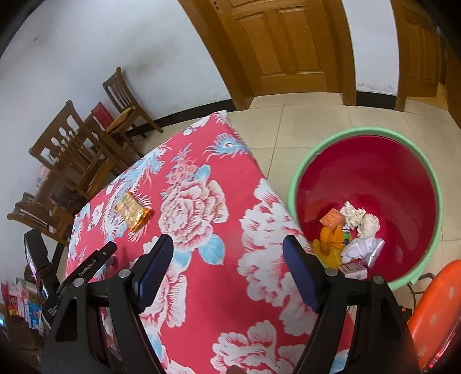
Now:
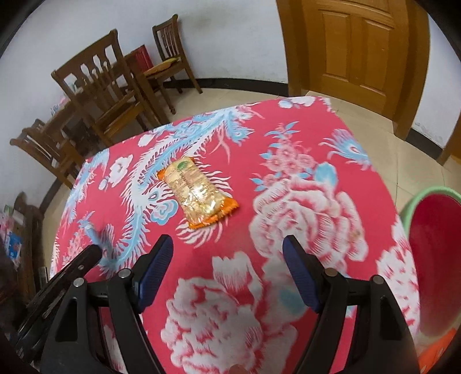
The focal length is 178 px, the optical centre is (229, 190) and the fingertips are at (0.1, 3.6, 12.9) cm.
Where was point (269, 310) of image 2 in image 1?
[170, 267]
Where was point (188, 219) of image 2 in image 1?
[129, 227]
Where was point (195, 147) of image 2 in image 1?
[135, 184]
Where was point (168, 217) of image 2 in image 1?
[123, 231]
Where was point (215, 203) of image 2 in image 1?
[139, 213]
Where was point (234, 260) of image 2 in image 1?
[152, 242]
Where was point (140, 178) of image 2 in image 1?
[108, 214]
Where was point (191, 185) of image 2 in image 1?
[128, 208]
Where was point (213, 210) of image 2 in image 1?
[139, 218]
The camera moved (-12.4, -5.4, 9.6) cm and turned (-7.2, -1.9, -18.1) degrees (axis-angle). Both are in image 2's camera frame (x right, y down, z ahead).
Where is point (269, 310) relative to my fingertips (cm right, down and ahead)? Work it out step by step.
Match in image 1: (170, 267)
Lens distortion: too large to triangulate
Depth by eye ≈ 11.8 cm
Right of the camera ≈ 3.3 cm
Down from the camera ≈ 9.8 cm
Offset = (right, down, depth) - fingertips = (3.3, 9.8, 11.8) - (0.1, 3.6, 12.9) = (3.2, 6.2, -1.1) cm
Between the fingers? no
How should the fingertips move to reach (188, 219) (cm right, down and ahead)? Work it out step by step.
Match in image 1: (129, 227)
Lens distortion: too large to triangulate
Depth by eye ≈ 17.1 cm
Right of the camera ≈ -4.1 cm
Down from the camera ≈ 2.8 cm
Offset = (right, down, depth) - fingertips = (-4.1, 2.8, 17.1) - (0.1, 3.6, 12.9) = (-4.2, -0.8, 4.2) cm
Between the fingers? no
